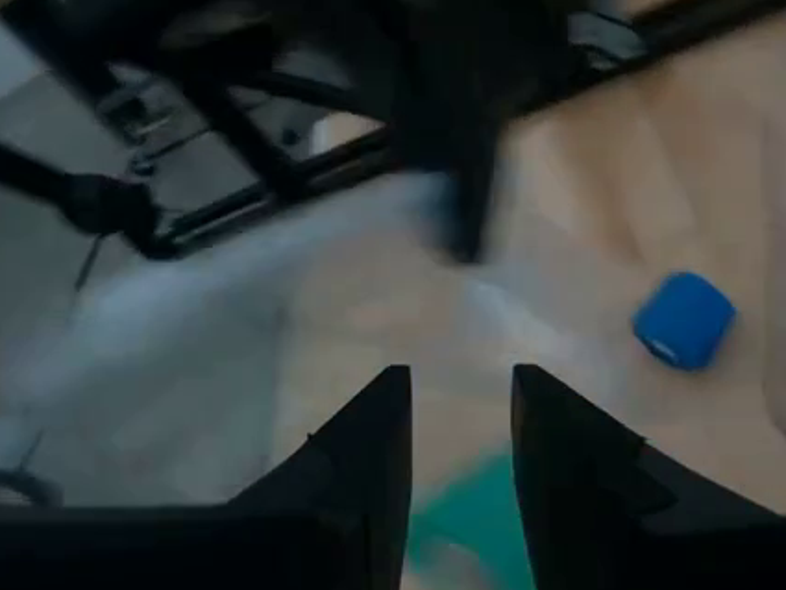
In the approach direction, what's the distance between the fingertips and the blue bandage roll in centimetres? Digits only.
28.5

If the gripper were to line up with the blue bandage roll, would it shift left or right?
right

